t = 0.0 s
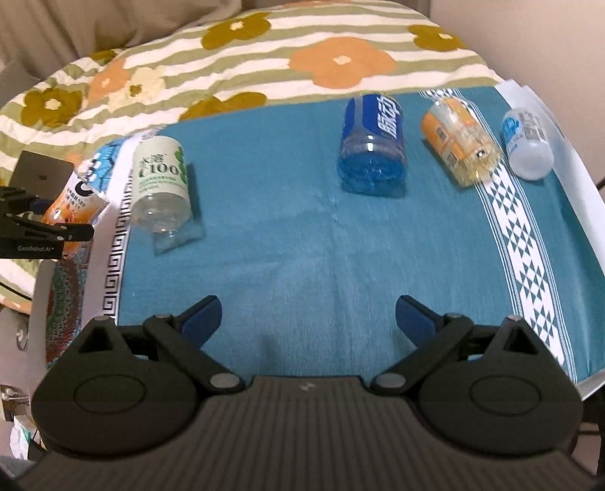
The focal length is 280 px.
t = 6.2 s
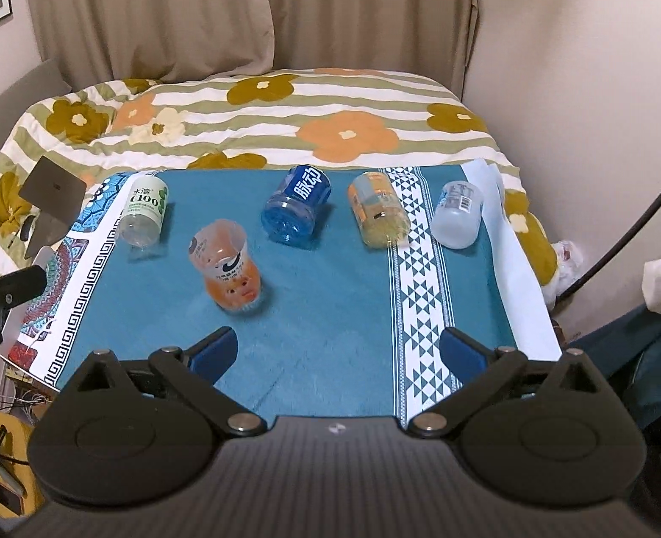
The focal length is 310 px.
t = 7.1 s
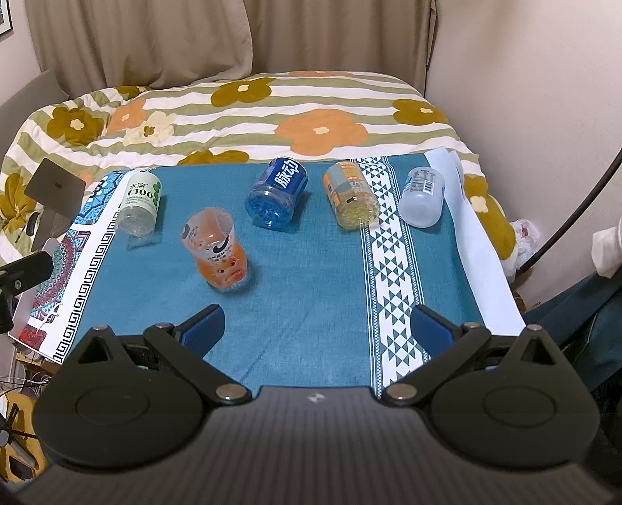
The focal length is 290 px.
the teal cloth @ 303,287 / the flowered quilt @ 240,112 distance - 857 mm.
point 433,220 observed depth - 372 mm.
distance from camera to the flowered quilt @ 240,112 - 972 mm.
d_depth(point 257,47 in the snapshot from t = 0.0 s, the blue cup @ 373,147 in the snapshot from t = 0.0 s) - 514 mm.
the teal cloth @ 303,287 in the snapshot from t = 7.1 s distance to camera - 342 mm.
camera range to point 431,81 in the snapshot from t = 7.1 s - 1238 mm.
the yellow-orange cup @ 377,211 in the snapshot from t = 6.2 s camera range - 346 mm.
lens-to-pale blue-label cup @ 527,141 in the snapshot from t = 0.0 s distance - 225 mm.
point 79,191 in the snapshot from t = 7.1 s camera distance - 752 mm.
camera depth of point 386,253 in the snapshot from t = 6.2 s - 382 mm.
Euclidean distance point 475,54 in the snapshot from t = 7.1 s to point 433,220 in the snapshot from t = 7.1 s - 951 mm.
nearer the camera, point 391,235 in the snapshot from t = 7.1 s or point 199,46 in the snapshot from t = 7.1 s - Point 391,235 in the snapshot from t = 7.1 s.
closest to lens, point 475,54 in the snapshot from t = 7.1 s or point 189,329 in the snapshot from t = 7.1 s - Point 189,329 in the snapshot from t = 7.1 s.
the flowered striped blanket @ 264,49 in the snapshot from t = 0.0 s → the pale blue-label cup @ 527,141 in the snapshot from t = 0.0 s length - 778 mm.
